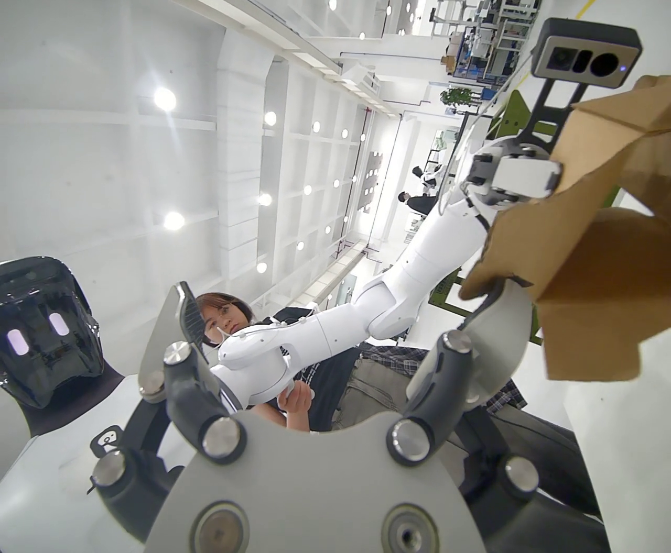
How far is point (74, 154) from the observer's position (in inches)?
107.79

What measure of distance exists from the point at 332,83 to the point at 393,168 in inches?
93.52

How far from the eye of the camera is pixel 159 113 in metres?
3.375

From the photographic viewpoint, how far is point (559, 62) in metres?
0.164

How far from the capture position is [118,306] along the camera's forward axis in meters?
3.562

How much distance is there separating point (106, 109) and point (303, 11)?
364.6cm

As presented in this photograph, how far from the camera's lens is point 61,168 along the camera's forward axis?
267.6 centimetres

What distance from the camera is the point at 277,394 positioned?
470 mm

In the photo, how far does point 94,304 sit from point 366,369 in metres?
4.271

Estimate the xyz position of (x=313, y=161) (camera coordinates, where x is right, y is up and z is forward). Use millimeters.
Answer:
(-373, 2269, 5705)

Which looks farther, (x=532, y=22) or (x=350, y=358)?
(x=532, y=22)

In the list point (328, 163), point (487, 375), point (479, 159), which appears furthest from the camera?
point (328, 163)

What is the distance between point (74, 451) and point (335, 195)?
6766 mm

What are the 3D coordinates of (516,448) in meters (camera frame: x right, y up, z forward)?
(0.461, -0.463, 0.561)

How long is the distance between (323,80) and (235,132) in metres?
2.428

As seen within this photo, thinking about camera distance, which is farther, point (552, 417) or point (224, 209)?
point (224, 209)

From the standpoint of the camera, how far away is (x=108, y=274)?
3.372 m

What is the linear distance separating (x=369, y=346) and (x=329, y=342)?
32.1 centimetres

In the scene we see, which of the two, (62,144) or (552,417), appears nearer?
(552,417)

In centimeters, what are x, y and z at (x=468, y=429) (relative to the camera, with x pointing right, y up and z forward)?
(4.6, -5.5, 7.7)

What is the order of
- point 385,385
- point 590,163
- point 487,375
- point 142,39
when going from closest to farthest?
point 487,375 → point 590,163 → point 385,385 → point 142,39

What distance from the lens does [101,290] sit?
334.5cm

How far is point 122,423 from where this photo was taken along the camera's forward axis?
0.260m
